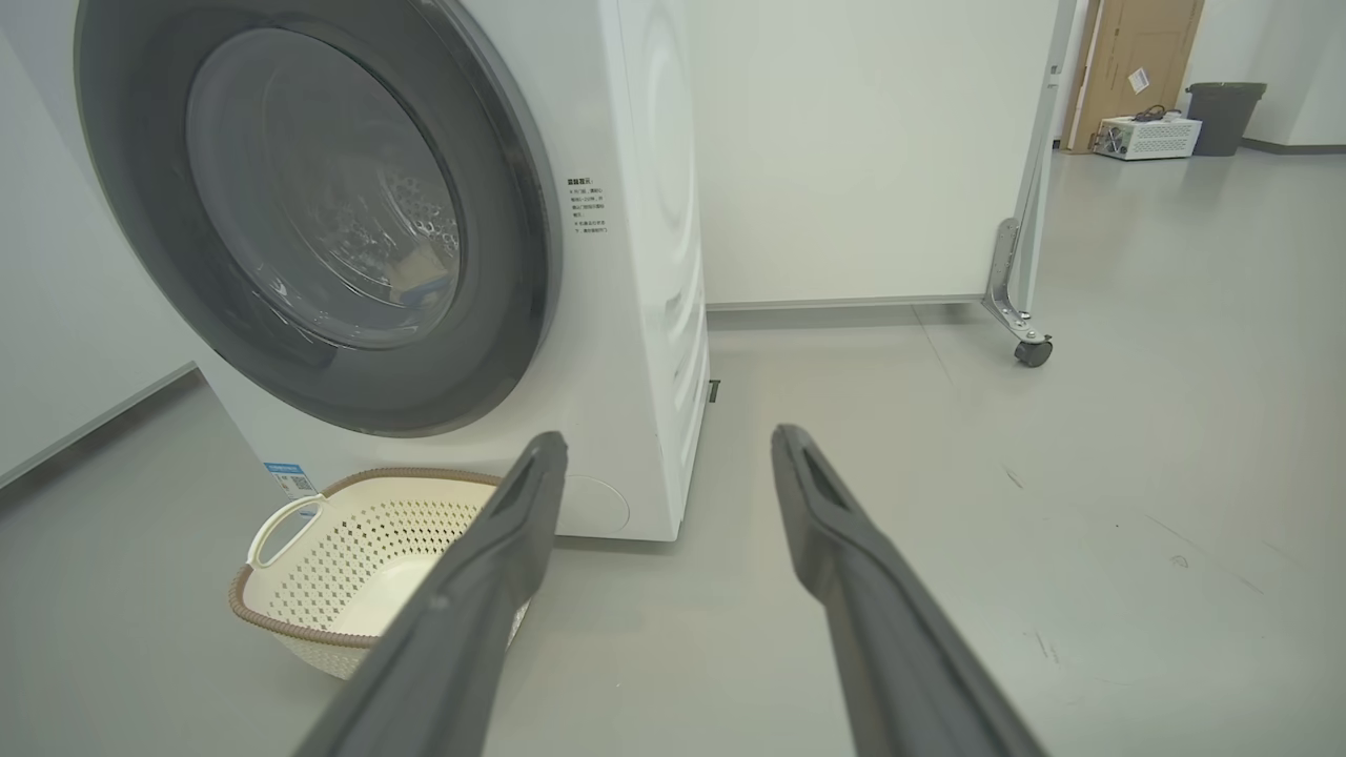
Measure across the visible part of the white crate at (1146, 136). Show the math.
Actual span: about 49.3 cm
Opposite edges: (1094, 139), (1198, 134)
Apparent span = sqrt((1198 - 1094)^2 + (139 - 134)^2) = 104 px
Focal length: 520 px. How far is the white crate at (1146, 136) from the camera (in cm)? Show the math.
Depth = focal length * actual span / apparent span = 520 * 49.3 / 104 = 246.5 cm
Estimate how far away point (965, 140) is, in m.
0.96
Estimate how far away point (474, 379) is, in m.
0.52
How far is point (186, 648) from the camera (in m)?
0.63
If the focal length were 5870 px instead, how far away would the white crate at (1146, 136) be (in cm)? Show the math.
Depth = focal length * actual span / apparent span = 5870 * 49.3 / 104 = 2782.6 cm
